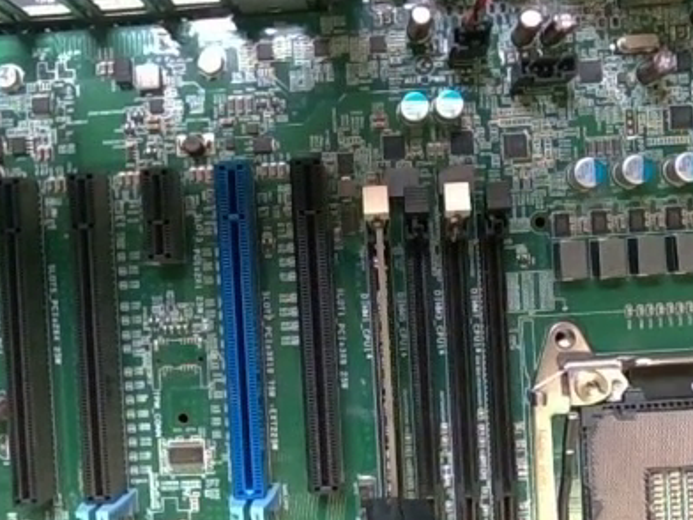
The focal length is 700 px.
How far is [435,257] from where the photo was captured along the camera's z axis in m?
0.192

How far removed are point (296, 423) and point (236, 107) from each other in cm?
9.1

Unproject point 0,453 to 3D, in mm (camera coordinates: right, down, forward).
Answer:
(-99, 55, 197)

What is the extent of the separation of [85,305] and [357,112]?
0.093 metres

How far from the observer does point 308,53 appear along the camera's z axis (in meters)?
0.196

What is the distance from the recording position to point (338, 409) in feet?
0.629

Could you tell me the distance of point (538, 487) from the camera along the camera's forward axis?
191 mm

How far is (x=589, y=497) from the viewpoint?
190mm

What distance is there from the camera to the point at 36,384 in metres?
0.192

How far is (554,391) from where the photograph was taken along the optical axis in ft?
0.627

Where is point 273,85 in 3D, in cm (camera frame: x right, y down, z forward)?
(-2.1, -4.9, 19.6)

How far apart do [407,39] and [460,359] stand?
0.090 m

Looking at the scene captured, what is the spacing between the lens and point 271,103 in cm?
19.6

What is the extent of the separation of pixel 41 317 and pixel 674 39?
0.634 feet

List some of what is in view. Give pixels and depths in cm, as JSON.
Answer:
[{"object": "open CPU socket", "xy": [677, 492], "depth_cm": 19.0}, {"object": "ram", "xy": [386, 359], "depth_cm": 19.1}]
